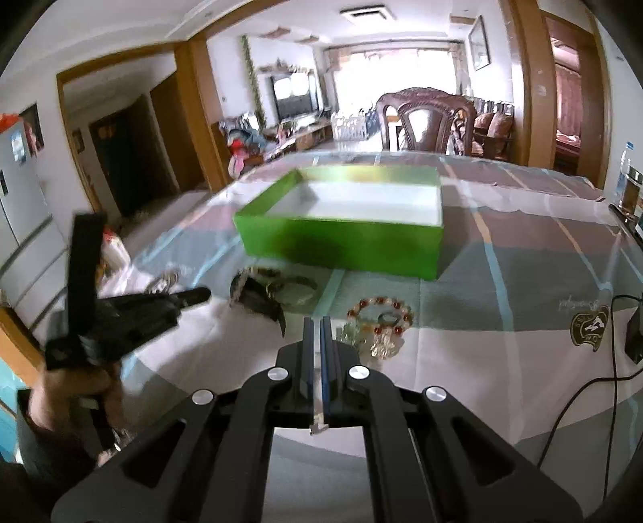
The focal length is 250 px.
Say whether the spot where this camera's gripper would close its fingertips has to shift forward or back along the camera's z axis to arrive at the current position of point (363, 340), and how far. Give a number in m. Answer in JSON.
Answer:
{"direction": "forward", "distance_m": 0.097}

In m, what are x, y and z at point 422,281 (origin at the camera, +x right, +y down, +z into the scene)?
(0.122, 0.023, 0.272)

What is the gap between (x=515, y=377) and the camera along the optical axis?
0.15 meters

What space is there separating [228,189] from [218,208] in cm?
13.6

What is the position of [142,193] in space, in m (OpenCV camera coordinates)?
(-3.312, -1.282, 3.682)

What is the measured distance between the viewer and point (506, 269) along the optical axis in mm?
256

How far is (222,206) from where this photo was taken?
1.899 ft

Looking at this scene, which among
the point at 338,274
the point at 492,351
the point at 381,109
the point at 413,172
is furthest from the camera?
the point at 381,109

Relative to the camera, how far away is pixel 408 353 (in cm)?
20.7

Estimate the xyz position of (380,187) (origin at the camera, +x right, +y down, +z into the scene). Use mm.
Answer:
(113, -134, 424)

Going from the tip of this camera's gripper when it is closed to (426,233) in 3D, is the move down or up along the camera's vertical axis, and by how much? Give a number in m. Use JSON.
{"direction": "up", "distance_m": 0.065}

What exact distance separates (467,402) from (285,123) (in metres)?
4.22

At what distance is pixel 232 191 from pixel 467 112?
3.167 feet

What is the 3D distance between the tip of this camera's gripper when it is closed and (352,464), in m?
0.12

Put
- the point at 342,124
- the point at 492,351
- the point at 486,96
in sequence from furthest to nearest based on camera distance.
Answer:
the point at 342,124, the point at 486,96, the point at 492,351

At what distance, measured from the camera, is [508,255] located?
27.4 cm

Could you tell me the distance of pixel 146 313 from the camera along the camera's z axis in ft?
0.49

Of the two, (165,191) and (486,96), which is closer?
(486,96)

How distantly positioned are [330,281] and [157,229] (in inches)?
125.75

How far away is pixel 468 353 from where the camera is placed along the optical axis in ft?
0.62

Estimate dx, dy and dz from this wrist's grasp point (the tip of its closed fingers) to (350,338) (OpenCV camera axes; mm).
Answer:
(30, 38, 102)

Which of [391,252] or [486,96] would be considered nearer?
[391,252]

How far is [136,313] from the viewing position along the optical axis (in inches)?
5.72

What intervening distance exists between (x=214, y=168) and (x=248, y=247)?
3.25 meters

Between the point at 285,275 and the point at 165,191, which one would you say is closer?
the point at 285,275

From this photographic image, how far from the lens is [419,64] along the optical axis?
3880 millimetres

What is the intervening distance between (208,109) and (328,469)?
3551 mm
